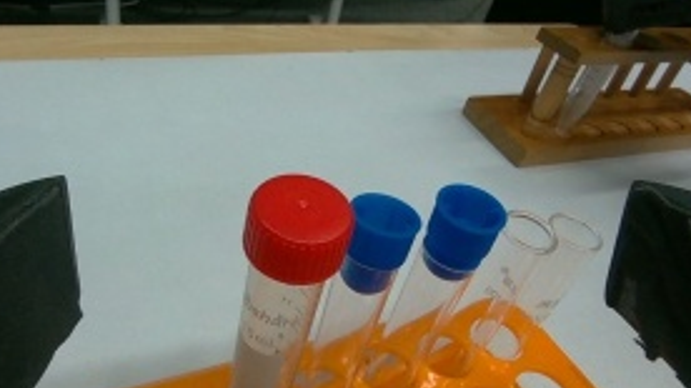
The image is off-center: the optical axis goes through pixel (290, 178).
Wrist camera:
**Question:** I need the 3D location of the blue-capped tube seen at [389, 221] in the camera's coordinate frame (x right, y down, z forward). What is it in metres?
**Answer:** [0.022, 0.009, 0.121]

